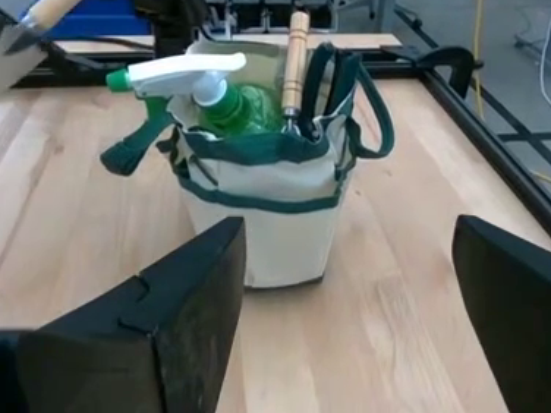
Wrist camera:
> What's the approach distance from the fingertips to the green spray bottle near 238,106? Roughly is fine. Spell it out.
twenty-seven centimetres
> The green nozzle near 117,78: still ahead of the fingertips after they advance 33 centimetres in the direction they face? Return a boolean.
false
> What side-to-side motion aligns the claw with the green nozzle near 117,78? Roughly is fine. Spell it out.
left fourteen centimetres
